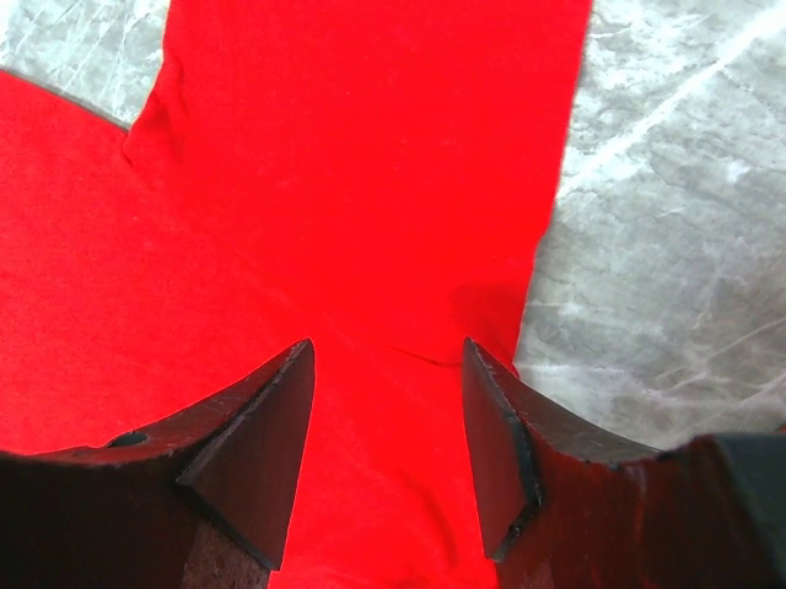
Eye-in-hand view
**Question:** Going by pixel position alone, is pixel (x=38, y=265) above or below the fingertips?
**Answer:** above

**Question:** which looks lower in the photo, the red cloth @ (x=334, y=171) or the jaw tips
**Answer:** the jaw tips

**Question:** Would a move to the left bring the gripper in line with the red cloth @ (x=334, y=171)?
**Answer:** yes

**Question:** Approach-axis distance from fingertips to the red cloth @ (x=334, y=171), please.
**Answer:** 93 mm

